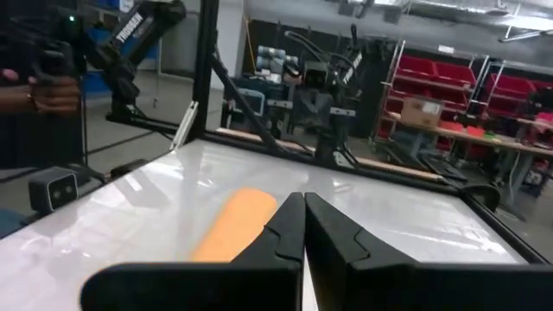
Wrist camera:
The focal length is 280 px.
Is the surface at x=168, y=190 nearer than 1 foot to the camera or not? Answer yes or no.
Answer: no
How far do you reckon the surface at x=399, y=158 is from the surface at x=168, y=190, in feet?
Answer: 9 feet
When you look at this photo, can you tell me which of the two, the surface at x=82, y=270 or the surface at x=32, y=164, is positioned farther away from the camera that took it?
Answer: the surface at x=32, y=164
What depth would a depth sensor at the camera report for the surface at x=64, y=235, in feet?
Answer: 1 foot
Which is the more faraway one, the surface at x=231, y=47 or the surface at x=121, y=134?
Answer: the surface at x=231, y=47
